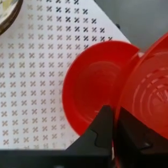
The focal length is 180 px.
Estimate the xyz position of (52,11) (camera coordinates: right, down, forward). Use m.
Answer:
(-0.038, -0.091, 0.224)

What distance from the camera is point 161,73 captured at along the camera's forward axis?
0.14 meters

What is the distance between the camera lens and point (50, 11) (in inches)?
8.83

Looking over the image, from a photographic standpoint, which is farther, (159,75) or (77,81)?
(77,81)

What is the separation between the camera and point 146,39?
145.0 cm

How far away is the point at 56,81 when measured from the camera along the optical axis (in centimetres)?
23.1

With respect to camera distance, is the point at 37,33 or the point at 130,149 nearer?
the point at 130,149

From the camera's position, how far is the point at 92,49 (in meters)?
0.20

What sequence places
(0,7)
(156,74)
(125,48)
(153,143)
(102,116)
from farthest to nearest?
(125,48) > (0,7) > (156,74) > (102,116) > (153,143)

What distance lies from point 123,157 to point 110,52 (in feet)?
0.51

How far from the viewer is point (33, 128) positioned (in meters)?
0.23

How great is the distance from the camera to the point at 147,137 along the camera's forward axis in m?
0.07

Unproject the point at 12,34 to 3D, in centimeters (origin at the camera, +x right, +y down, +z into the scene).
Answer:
(-8.5, -5.8, 21.5)

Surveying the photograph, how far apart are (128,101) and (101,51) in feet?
0.29

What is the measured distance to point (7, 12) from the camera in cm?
15.9

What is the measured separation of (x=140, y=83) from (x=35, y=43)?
14.2 cm

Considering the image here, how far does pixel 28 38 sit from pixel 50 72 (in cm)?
4.8
